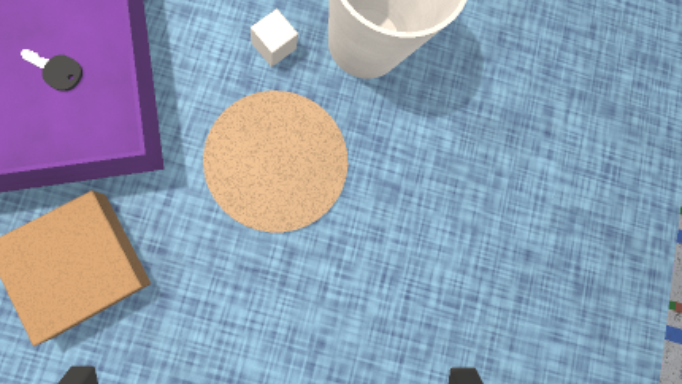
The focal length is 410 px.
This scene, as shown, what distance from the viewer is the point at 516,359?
12.10 inches

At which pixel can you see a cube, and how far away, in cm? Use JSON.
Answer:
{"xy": [273, 37], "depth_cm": 28.2}

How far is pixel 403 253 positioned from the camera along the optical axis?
0.30m

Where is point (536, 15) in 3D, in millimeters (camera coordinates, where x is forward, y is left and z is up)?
(350, -157, 144)

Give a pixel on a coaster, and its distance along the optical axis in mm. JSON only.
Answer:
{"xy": [275, 161], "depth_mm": 290}

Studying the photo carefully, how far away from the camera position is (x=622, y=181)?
0.34 m

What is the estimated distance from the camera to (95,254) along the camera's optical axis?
24.1 centimetres

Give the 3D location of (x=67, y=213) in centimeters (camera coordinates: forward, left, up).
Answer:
(24.1, 16.9, -1.3)

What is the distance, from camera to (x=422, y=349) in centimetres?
29.6

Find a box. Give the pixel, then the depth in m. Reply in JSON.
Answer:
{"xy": [67, 265], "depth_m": 0.237}

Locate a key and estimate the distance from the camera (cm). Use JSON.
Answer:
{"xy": [56, 70], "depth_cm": 26.8}

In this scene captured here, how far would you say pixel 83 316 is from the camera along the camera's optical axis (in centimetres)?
23.6

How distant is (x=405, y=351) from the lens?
293mm

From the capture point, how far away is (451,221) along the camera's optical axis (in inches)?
12.31

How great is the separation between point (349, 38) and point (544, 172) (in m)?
0.18

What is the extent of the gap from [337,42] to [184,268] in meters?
0.18
